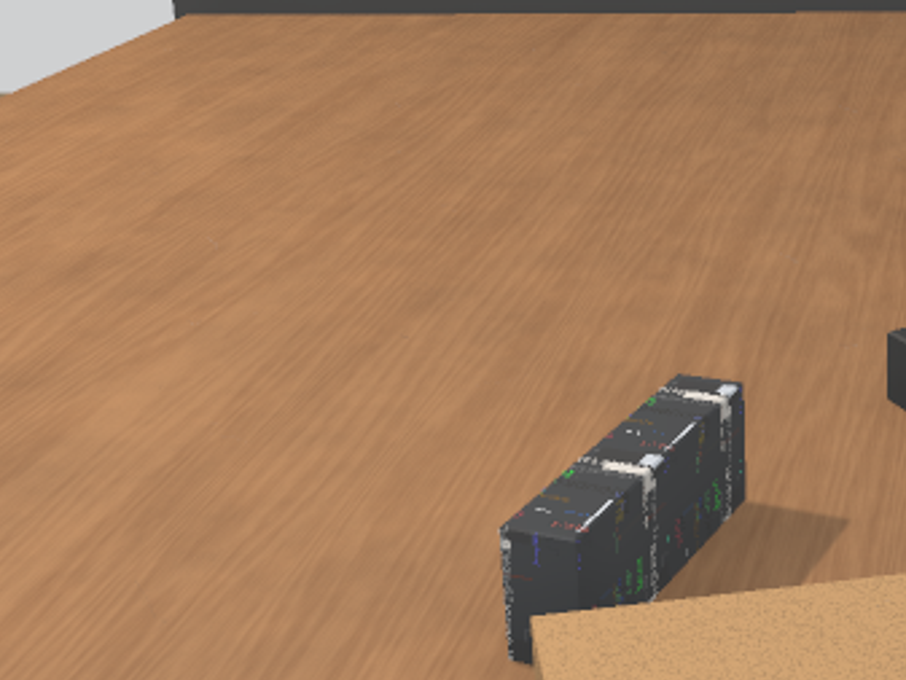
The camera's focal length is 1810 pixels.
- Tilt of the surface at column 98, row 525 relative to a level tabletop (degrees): 0
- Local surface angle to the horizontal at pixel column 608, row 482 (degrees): 1
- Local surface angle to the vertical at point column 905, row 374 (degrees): 0
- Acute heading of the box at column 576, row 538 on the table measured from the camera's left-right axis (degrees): 59
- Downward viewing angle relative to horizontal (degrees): 20
